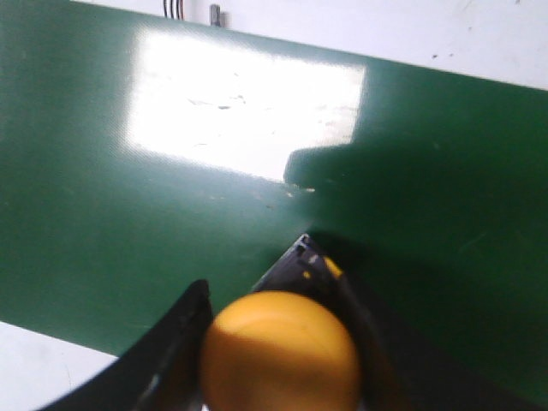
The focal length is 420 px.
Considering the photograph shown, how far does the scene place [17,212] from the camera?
194 mm

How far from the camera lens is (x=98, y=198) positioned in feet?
0.615

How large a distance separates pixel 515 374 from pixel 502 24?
174 millimetres

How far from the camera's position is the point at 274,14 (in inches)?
9.59

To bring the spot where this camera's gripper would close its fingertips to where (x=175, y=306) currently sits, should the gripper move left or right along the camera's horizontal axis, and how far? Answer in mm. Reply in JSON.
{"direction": "left", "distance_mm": 25}

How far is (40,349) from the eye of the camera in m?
0.276

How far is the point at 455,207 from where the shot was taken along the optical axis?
6.54 inches

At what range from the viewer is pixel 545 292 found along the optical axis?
0.164 metres

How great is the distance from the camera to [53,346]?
0.275 m

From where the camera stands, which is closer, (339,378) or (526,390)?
(339,378)

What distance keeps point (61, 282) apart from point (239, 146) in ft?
0.337

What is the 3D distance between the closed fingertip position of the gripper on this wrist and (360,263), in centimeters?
6.6

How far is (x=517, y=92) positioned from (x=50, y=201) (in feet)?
0.652

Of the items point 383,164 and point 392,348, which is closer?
point 392,348

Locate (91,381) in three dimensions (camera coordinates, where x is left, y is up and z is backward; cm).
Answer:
(3.0, -3.1, -7.0)

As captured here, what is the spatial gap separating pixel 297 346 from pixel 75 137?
0.480 ft

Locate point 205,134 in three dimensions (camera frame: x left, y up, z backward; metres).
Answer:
(0.028, 0.026, -0.178)

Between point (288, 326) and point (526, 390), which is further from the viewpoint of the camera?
point (526, 390)

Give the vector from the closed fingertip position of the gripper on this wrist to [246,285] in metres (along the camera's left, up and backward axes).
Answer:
(0.014, -0.007, -0.064)

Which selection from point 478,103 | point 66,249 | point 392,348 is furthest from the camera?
point 66,249

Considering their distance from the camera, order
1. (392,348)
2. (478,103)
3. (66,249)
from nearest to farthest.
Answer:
(392,348) → (478,103) → (66,249)

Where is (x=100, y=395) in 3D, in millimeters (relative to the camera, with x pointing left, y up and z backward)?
(26, -31, -66)

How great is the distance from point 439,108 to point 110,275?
0.155 metres

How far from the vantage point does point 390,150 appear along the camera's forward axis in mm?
168

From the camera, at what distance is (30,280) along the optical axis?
19.5 centimetres

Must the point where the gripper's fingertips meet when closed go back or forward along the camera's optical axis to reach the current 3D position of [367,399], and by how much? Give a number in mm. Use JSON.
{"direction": "back", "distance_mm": 28}

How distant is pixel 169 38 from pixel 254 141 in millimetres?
56
